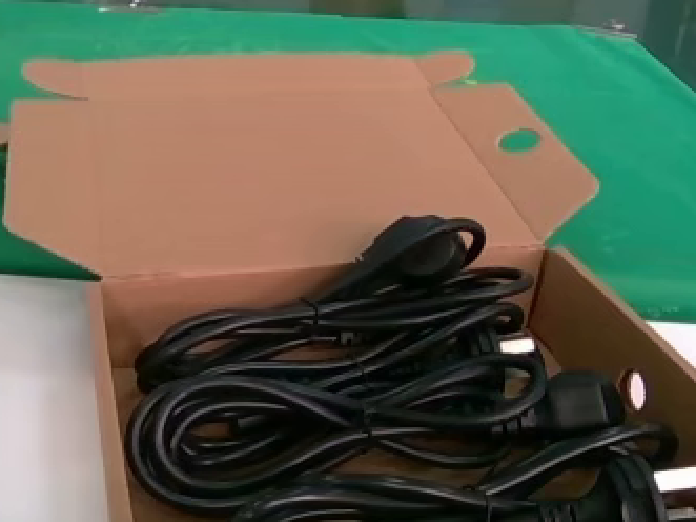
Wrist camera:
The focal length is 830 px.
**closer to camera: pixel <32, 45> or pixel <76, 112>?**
pixel <76, 112>

